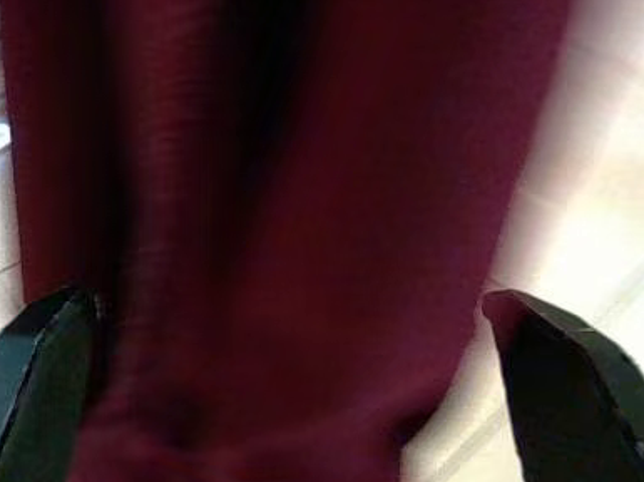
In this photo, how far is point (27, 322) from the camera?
90mm

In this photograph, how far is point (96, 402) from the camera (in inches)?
4.11

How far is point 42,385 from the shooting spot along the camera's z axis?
7.7 cm

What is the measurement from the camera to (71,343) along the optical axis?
88 millimetres

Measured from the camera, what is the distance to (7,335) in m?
0.09

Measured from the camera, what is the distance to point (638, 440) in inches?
3.05

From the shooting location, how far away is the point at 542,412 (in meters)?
0.10
